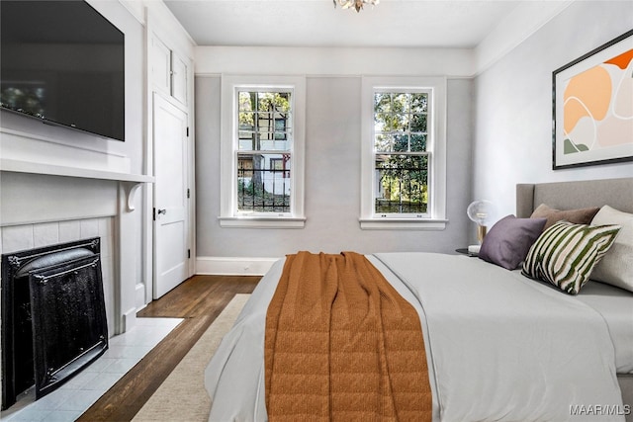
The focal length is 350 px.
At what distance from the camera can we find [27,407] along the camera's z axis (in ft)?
5.40

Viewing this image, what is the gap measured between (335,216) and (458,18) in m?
2.51

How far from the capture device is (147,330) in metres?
2.63

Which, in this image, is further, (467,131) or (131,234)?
(467,131)

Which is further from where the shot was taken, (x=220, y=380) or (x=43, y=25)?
(x=43, y=25)

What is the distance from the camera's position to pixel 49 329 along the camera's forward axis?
181 cm

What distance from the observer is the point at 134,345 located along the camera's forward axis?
7.79ft

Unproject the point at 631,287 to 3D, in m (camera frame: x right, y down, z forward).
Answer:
(1.41, 0.34, 1.57)

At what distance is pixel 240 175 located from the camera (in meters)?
4.44

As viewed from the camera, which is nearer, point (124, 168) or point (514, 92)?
point (124, 168)

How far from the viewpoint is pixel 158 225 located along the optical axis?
3.43m

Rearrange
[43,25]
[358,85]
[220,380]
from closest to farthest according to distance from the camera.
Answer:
[220,380]
[43,25]
[358,85]

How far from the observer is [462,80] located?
172 inches

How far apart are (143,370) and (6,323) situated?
2.38 ft

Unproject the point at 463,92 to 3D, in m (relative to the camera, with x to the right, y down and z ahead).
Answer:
(1.83, -1.48, 4.38)

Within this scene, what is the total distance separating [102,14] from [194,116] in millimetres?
1886

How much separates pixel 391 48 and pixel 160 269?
366cm

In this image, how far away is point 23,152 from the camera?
176cm

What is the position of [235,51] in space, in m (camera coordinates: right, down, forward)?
(-0.99, -1.96, 4.30)

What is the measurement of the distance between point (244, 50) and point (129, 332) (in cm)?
338

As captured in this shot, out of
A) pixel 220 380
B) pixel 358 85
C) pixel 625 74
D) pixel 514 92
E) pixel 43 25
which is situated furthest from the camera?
pixel 358 85

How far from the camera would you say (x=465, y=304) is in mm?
1388

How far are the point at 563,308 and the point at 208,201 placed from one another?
3.84 metres
